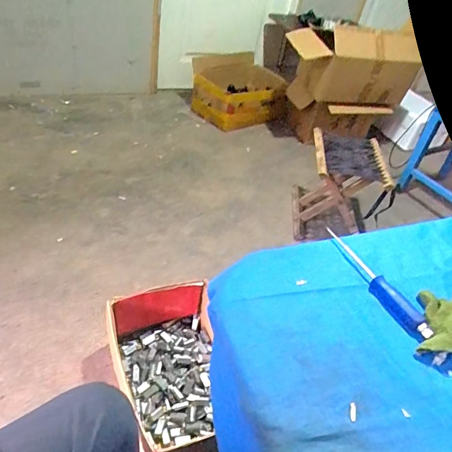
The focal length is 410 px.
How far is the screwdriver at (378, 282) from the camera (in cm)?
52.1
